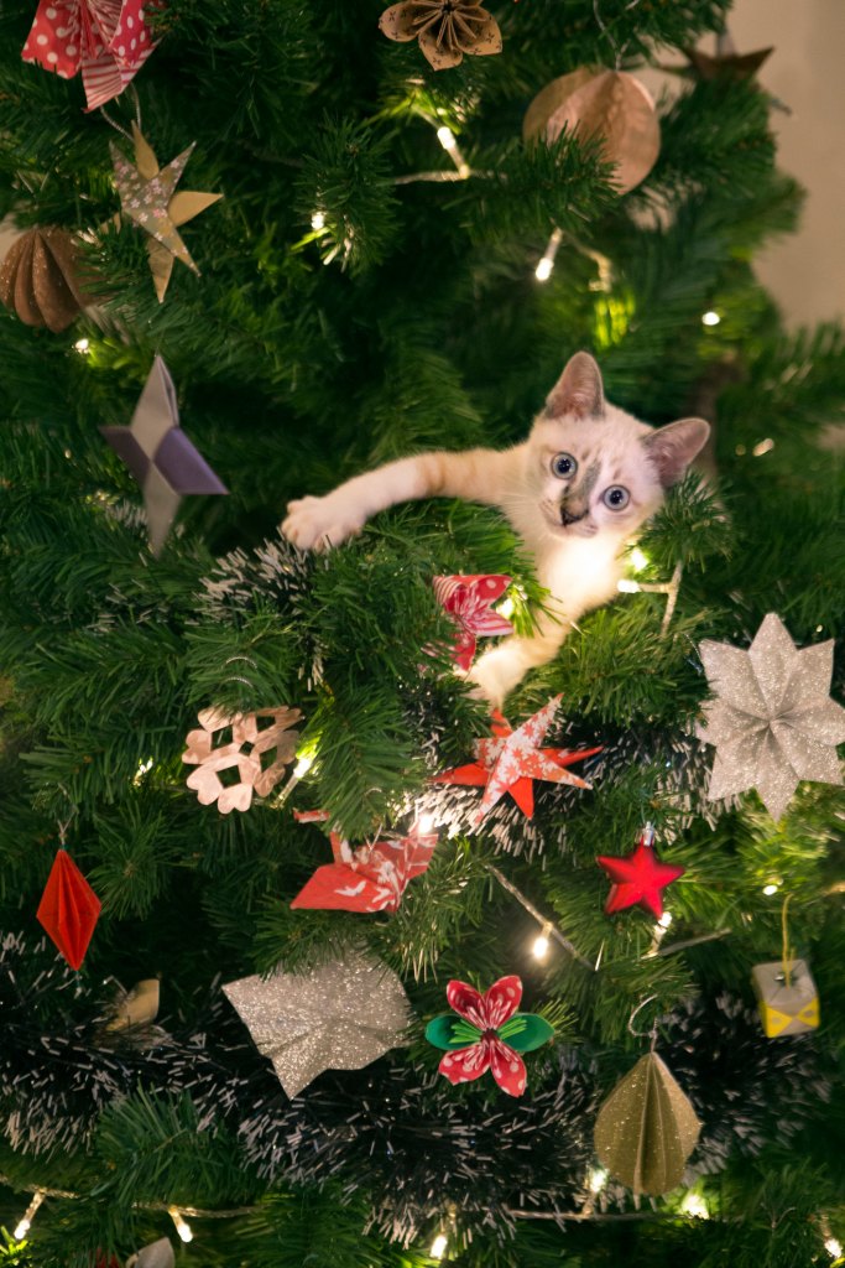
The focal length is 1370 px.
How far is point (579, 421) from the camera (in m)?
0.775
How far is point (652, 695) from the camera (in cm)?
69.1
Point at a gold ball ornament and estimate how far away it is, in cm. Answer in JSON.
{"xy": [600, 119], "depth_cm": 78.8}
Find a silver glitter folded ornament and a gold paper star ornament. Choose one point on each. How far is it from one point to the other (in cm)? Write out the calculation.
Silver glitter folded ornament: at (323, 1017), depth ≈ 73.8 cm
Gold paper star ornament: at (158, 206), depth ≈ 71.5 cm
Difference across the image ≈ 43.8 cm
Depth difference = 73.8 − 71.5 = 2.3 cm
Distance = √(difference across the image² + depth difference²) = √(43.8² + 2.3²) = 43.9 cm
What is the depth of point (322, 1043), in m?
0.736
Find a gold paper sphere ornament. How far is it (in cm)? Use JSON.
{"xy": [646, 1128], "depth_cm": 72.2}
